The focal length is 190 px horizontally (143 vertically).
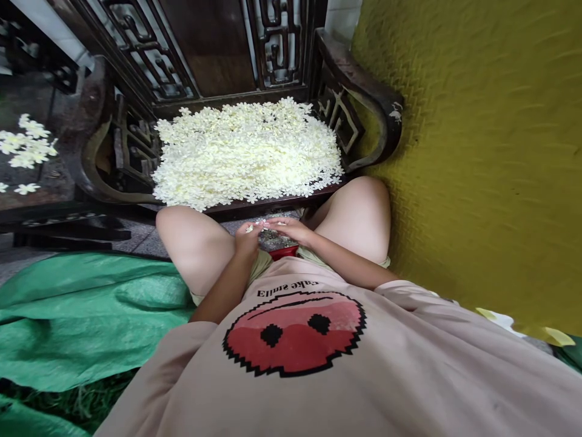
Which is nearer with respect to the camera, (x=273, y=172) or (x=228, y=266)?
(x=228, y=266)

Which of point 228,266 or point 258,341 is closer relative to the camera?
point 258,341

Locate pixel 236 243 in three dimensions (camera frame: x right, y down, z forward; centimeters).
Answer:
(-12.1, 7.2, 41.4)

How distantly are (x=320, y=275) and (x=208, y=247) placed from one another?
0.238 m

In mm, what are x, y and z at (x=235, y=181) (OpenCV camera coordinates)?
(-149, -131, 508)

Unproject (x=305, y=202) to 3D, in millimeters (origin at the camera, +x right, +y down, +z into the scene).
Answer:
(63, -95, 841)

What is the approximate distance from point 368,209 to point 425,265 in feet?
0.626

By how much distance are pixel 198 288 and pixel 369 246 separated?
0.382 meters

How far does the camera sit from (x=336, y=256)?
38.6cm

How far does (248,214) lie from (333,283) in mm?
617

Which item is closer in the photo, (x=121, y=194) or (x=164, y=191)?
(x=121, y=194)

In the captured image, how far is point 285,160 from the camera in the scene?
512 millimetres

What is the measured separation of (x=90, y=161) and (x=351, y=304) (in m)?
0.532

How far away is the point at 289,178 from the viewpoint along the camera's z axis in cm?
54.8

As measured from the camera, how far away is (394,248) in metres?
0.521

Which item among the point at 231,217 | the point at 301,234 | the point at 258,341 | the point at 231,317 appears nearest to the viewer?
the point at 258,341

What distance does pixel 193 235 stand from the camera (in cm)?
39.3

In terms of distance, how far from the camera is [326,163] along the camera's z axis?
60.8cm

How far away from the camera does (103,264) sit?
55.2 centimetres

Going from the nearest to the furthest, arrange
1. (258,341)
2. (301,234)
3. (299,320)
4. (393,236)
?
(258,341) < (299,320) < (301,234) < (393,236)

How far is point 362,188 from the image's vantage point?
1.520 ft

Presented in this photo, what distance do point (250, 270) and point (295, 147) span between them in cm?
42.5

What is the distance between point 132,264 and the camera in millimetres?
561
